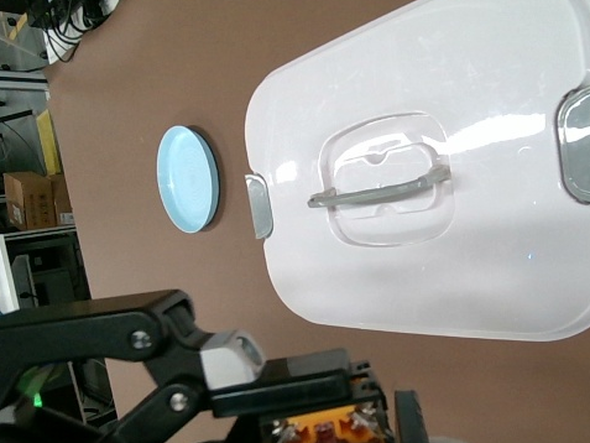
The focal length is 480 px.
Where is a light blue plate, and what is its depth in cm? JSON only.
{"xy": [186, 163], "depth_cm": 82.8}
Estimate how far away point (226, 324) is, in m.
0.851
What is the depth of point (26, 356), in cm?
13.8
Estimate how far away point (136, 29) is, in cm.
88.7
